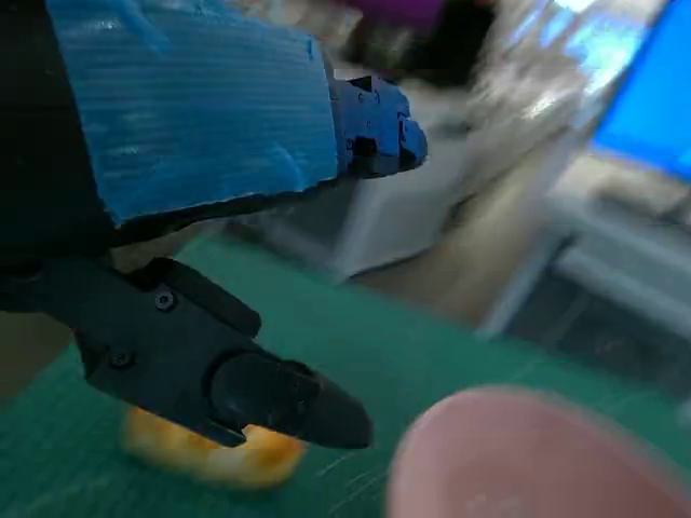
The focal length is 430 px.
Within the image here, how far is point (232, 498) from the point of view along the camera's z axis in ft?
0.82

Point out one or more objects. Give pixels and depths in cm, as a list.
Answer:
- bowl (540, 458): 26.3 cm
- blurred bread (211, 458): 23.6 cm

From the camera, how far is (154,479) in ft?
0.80

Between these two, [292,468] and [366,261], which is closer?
[292,468]

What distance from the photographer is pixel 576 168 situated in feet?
3.90

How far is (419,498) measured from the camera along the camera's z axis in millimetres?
222

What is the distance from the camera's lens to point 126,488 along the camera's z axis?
0.770 feet

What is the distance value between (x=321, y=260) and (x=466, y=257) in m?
0.94

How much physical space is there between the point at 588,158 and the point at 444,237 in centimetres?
94.9

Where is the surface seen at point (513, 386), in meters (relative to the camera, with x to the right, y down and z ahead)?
(0.167, 0.123, 0.415)

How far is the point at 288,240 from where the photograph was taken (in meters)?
1.63

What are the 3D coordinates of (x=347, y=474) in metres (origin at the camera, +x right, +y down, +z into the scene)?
(0.002, 0.144, 0.285)

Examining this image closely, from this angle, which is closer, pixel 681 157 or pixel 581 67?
pixel 681 157

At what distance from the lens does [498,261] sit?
2261 millimetres

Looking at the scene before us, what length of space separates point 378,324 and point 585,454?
215 mm

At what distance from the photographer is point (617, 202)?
3.199 feet

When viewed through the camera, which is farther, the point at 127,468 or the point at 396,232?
the point at 396,232

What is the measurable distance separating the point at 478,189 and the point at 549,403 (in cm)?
279.1
